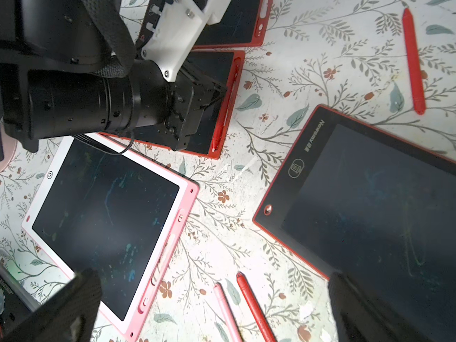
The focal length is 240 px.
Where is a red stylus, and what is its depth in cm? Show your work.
Pixel: (408, 21)
Edge pixels: (406, 7), (420, 114)
Span in pixels = sqrt((420 - 406)^2 + (114 - 7)^2) = 108 px
True span: about 11.5 cm
Depth = focal length * true span / span in pixels = 240 * 11.5 / 108 = 25.6 cm
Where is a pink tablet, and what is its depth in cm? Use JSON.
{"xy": [106, 218], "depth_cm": 33.3}
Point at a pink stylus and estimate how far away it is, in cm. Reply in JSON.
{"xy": [230, 322], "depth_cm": 24.1}
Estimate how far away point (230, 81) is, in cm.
31.3
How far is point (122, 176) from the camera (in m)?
0.342
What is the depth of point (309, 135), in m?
0.258
